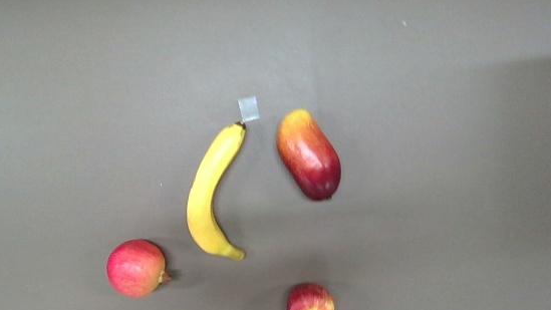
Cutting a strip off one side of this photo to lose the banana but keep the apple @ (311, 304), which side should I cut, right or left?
Left.
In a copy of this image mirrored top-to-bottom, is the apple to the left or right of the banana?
Right.
